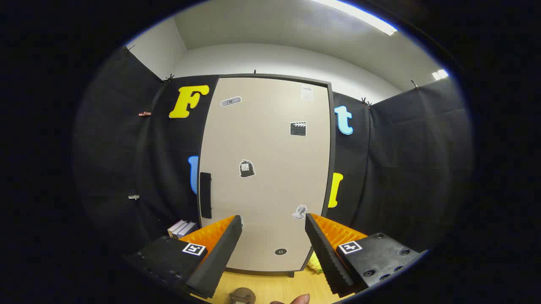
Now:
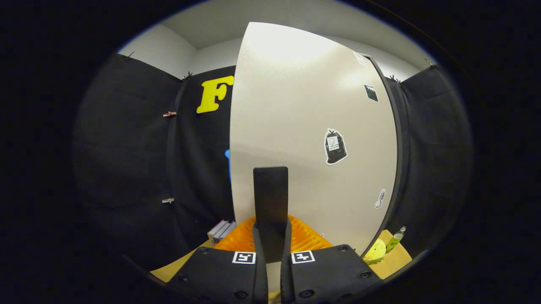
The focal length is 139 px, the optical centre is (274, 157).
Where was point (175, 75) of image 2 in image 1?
[158, 75]
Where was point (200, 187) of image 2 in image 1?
[162, 187]
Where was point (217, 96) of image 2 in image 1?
[190, 104]
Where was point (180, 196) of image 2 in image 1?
[145, 194]
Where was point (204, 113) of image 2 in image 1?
[175, 118]
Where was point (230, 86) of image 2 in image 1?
[204, 96]
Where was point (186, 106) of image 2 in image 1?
[161, 108]
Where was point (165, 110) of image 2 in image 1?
[142, 110]
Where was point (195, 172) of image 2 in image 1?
[159, 173]
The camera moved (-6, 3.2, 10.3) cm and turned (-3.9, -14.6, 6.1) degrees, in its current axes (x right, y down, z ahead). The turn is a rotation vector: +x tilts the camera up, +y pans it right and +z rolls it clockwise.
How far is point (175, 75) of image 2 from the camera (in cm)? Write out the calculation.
Match in image 1: (158, 75)
Lens distortion: too large to triangulate
Depth ~ 73.1 cm
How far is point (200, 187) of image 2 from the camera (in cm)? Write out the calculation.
Match in image 1: (162, 187)
Lens distortion: too large to triangulate
Depth ~ 79.6 cm
